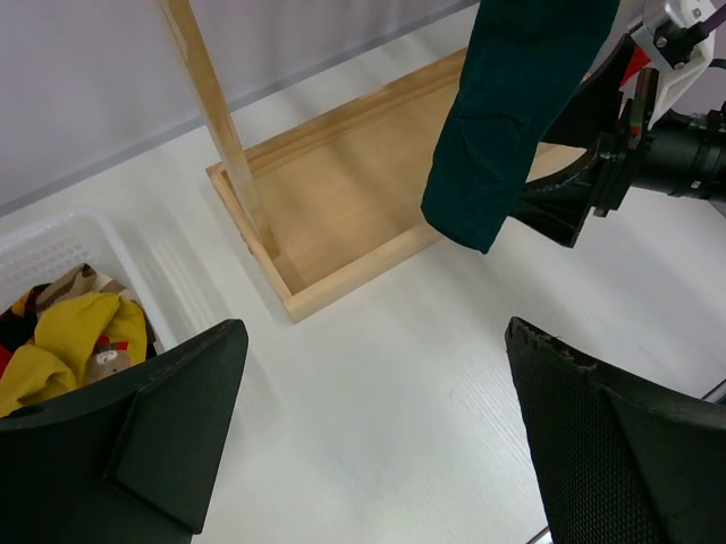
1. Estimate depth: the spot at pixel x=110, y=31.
Its depth is about 53.5 cm.
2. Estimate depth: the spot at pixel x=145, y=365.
Its depth is about 10.2 cm.
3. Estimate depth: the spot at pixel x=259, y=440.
Its depth is about 50.5 cm.
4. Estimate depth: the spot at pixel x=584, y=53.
Its depth is about 25.1 cm.
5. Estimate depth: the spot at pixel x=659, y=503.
Its depth is about 6.7 cm.
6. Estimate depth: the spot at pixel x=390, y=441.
Its depth is about 50.6 cm.
